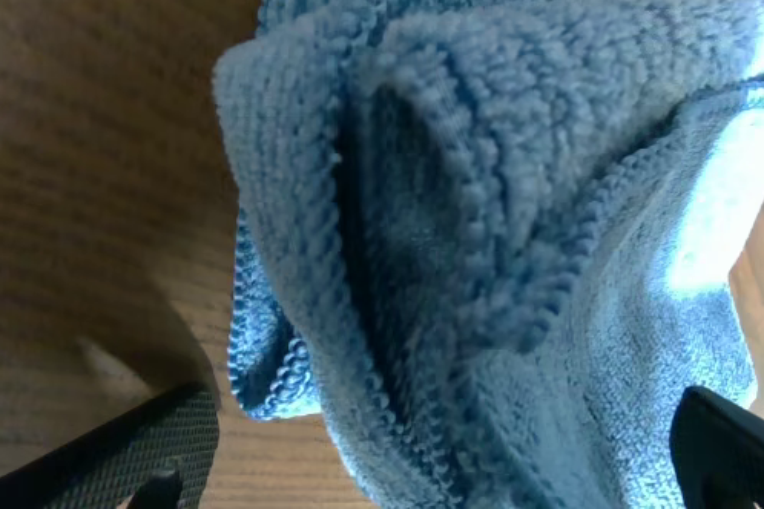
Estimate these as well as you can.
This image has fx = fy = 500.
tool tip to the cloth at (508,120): 6 centimetres
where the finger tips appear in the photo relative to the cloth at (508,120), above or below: below
